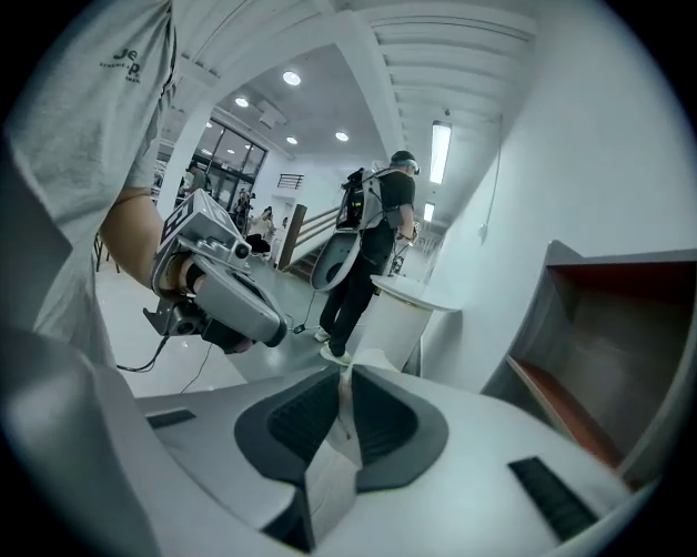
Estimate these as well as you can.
> Estimate how far from the lens point (407, 203) is. (in metres) A rough figure will do.
0.9 metres
> What's the distance to point (360, 157) from the camera position (metres)? A rough figure will do.
5.7 metres
> I'm trying to figure out if point (337, 311) or point (350, 245) is closer to the camera. Which?
point (350, 245)
> Is point (241, 158) set back farther from the camera than point (418, 152)?
yes
> What distance separates point (334, 163) from the camera (metres)? A rough figure will do.
6.2 metres
